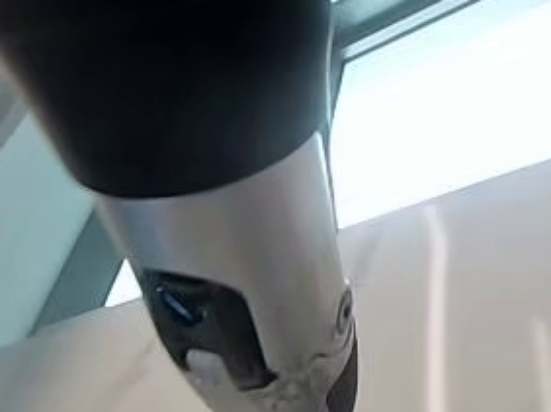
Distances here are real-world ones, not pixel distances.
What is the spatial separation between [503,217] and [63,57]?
0.923 m

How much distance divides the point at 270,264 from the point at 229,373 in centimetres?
2.0

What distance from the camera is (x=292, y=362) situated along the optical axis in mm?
84

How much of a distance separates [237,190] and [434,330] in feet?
2.822

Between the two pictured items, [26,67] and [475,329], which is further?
[475,329]

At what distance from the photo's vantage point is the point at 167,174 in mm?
64

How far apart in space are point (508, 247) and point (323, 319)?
85.7 cm

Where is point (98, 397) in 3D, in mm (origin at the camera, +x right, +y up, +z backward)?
(-320, -353, -1261)

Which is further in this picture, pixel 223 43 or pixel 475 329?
pixel 475 329

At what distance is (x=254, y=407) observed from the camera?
0.089m

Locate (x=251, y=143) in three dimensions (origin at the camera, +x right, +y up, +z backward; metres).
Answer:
(-0.002, 0.007, -0.064)

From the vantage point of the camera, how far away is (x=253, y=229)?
0.069 metres

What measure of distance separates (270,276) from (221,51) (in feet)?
0.094

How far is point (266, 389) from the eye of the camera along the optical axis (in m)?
0.086

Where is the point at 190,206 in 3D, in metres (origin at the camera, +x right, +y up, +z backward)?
(-0.009, 0.000, -0.066)

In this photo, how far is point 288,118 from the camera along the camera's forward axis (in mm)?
64

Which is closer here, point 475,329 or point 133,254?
point 133,254

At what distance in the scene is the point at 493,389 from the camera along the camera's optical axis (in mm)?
774

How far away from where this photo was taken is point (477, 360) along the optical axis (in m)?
0.807

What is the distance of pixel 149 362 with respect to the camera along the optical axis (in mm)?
1227

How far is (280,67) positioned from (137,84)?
0.014 meters
